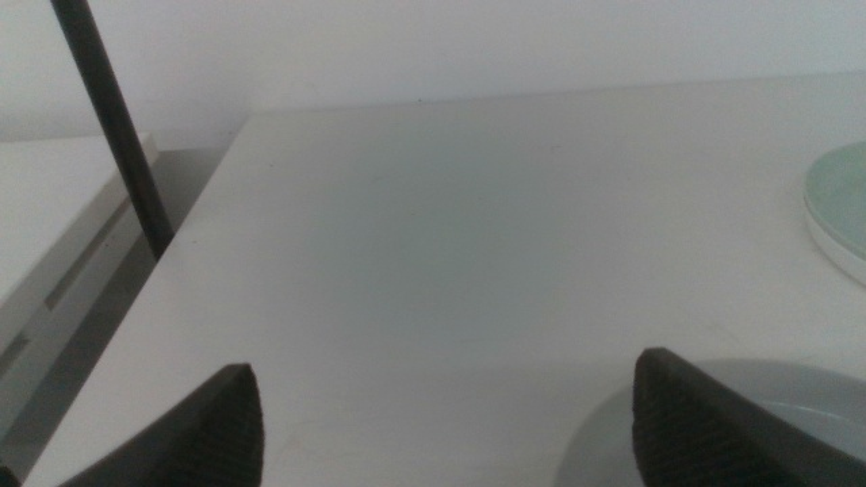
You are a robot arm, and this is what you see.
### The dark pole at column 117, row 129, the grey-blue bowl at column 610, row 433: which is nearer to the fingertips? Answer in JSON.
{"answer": "grey-blue bowl"}

